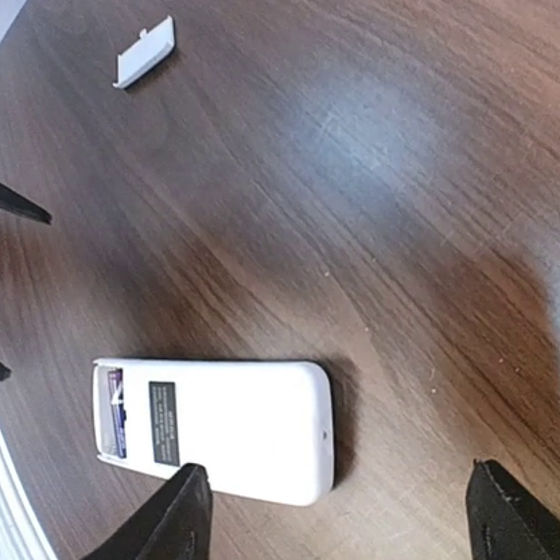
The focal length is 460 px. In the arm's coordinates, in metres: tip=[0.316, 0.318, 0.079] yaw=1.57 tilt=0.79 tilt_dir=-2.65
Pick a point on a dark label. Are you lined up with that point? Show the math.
Dark label: at (162, 392)
Spot straight below the gripper: (419, 442)
Error right in the image ~ -0.105 m
Error up in the image ~ 0.016 m
Image right, in the arm's axes = (cos(yaw), sin(yaw)) = (cos(1.57), sin(1.57)) = (0.001, 1.000)
Image up, in the arm's axes = (-sin(yaw), cos(yaw)) = (-1.000, 0.001)
Move = error right * image right + error up * image up = -0.105 * (0.001, 1.000) + 0.016 * (-1.000, 0.001) = (-0.016, -0.105) m
New position = tip + move = (0.316, 0.318) + (-0.016, -0.105) = (0.300, 0.213) m
Distance to move = sqrt((-0.016)**2 + (-0.105)**2) = 0.106 m
Lined up (within 0.02 m)? 0.106 >= 0.02, so no
